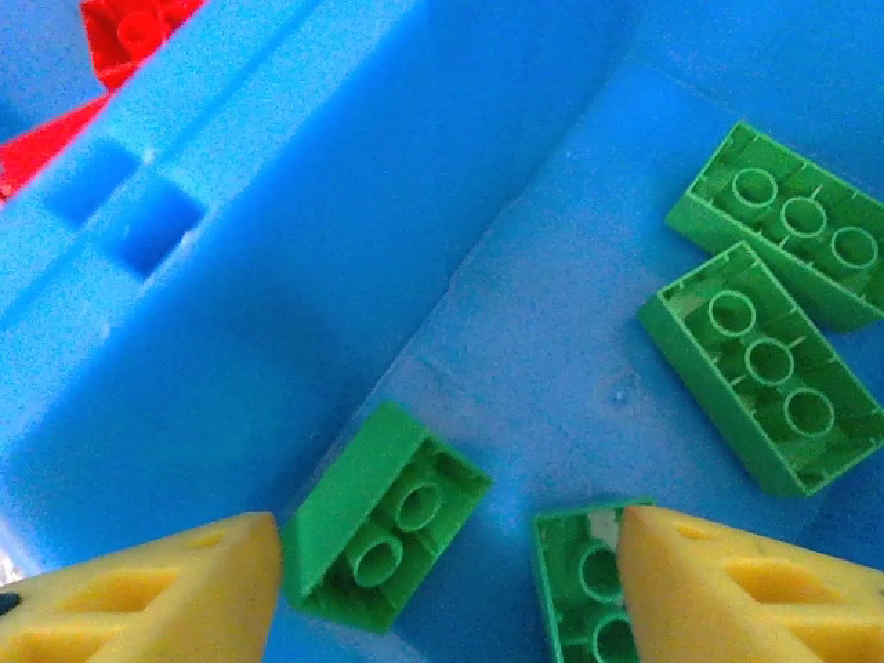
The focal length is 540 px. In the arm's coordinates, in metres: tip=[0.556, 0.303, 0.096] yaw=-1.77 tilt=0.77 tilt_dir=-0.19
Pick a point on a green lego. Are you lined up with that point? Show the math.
Green lego: at (391, 503)
Where the gripper would land if lowered straight down: (450, 529)
Offset right in the picture ≈ -0.014 m
Offset up in the picture ≈ 0.006 m
Picture right, in the arm's axes = (cos(yaw), sin(yaw)) = (cos(-1.77), sin(-1.77)) = (-0.198, -0.980)
Picture up, in the arm's axes = (-sin(yaw), cos(yaw)) = (0.980, -0.198)
Move = offset right * picture right + offset up * picture up = -0.014 * (-0.198, -0.980) + 0.006 * (0.980, -0.198) = (0.009, 0.013) m
Goal = tip + move = (0.556, 0.303) + (0.009, 0.013) = (0.565, 0.316) m
Length of the move = sqrt(0.009^2 + 0.013^2) = 0.016 m
Lined up (within 0.02 m)? 0.016 < 0.02, so yes
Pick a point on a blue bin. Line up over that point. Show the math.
Blue bin: at (341, 206)
Where the gripper would land if lowered straight down: (450, 529)
Offset right in the picture ≈ -0.016 m
Offset up in the picture ≈ 0.050 m
Picture right, in the arm's axes = (cos(yaw), sin(yaw)) = (cos(-1.77), sin(-1.77)) = (-0.198, -0.980)
Picture up, in the arm's axes = (-sin(yaw), cos(yaw)) = (0.980, -0.198)
Move = offset right * picture right + offset up * picture up = -0.016 * (-0.198, -0.980) + 0.050 * (0.980, -0.198) = (0.052, 0.006) m
Goal = tip + move = (0.556, 0.303) + (0.052, 0.006) = (0.608, 0.309) m
Length of the move = sqrt(0.052^2 + 0.006^2) = 0.052 m
Already lined up (within 0.02 m)? 0.052 >= 0.02, so no
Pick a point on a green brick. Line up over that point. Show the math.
Green brick: at (811, 227)
Where the gripper would land if lowered straight down: (450, 529)
Offset right in the picture ≈ 0.108 m
Offset up in the picture ≈ 0.081 m
Picture right, in the arm's axes = (cos(yaw), sin(yaw)) = (cos(-1.77), sin(-1.77)) = (-0.198, -0.980)
Picture up, in the arm's axes = (-sin(yaw), cos(yaw)) = (0.980, -0.198)
Move = offset right * picture right + offset up * picture up = 0.108 * (-0.198, -0.980) + 0.081 * (0.980, -0.198) = (0.058, -0.122) m
Goal = tip + move = (0.556, 0.303) + (0.058, -0.122) = (0.614, 0.181) m
Length of the move = sqrt(0.058^2 + (-0.122)^2) = 0.135 m
Already lined up (within 0.02 m)? 0.135 >= 0.02, so no
